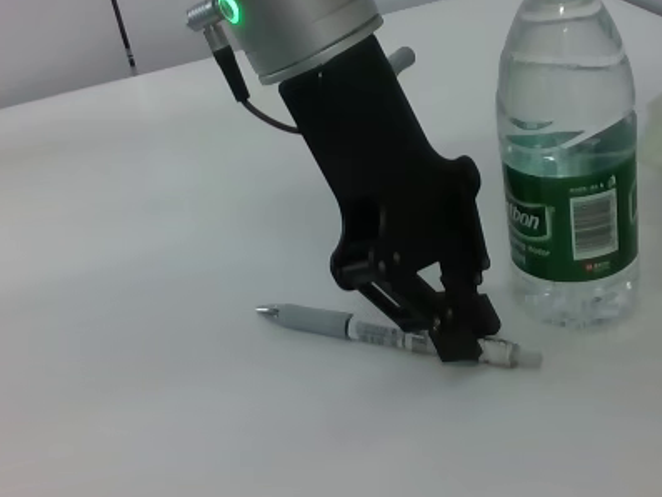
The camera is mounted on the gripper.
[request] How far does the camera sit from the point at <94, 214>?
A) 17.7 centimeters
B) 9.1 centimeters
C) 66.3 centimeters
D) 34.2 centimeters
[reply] C) 66.3 centimeters
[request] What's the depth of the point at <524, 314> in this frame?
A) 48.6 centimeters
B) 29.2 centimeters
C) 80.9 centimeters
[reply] A) 48.6 centimeters
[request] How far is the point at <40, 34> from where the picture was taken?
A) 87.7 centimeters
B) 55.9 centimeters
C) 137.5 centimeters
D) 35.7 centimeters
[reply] A) 87.7 centimeters
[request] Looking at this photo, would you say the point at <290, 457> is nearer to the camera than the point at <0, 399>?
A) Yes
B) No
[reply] A) Yes
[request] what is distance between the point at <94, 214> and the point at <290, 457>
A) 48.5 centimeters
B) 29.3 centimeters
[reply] B) 29.3 centimeters
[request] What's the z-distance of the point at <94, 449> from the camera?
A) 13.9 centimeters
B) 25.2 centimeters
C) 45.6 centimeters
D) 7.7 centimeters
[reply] C) 45.6 centimeters
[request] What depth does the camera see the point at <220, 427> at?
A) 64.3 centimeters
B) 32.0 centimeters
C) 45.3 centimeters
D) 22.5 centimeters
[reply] C) 45.3 centimeters
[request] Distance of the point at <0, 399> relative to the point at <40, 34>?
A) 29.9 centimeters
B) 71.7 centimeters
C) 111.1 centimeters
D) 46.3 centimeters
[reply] D) 46.3 centimeters
